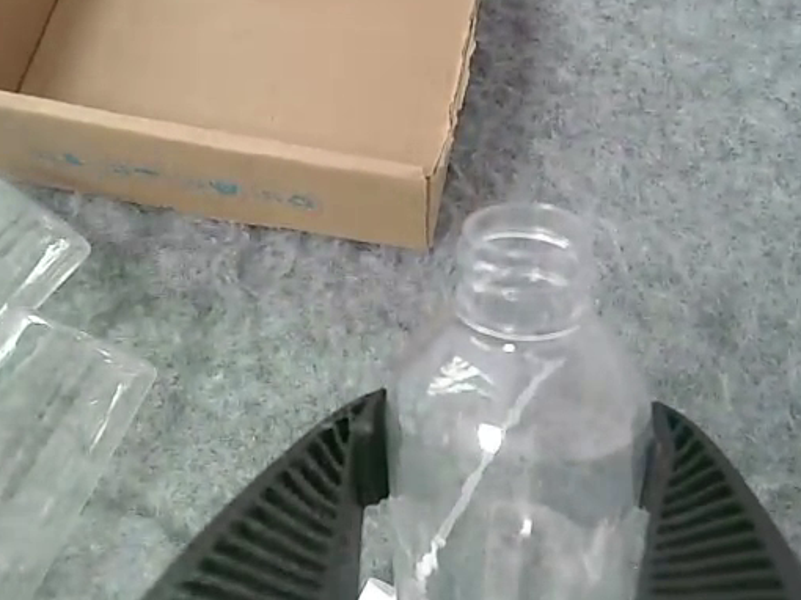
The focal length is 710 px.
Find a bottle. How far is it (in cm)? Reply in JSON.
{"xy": [517, 442], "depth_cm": 12.1}
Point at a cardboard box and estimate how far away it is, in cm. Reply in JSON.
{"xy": [269, 77], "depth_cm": 26.1}
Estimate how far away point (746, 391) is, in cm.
23.3
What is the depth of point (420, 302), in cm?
23.8
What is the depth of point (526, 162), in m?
0.257
